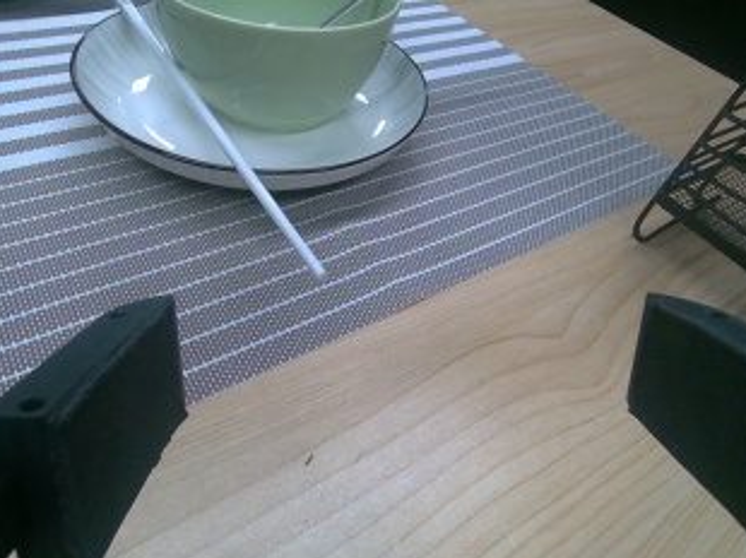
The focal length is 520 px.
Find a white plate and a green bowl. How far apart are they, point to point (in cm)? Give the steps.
White plate: at (123, 87), depth ≈ 27.4 cm
Green bowl: at (275, 68), depth ≈ 22.6 cm
Gap in the image plane ≈ 8.8 cm
Depth gap = 27.4 - 22.6 = 4.8 cm
Straight-line distance = √(gap in the image plane² + depth gap²) = √(8.8² + 4.8²) = 10.0 cm
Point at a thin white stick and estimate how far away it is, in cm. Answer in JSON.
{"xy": [160, 49], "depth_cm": 25.5}
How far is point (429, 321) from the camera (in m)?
0.220
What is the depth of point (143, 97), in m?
0.278
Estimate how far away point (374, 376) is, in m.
0.198
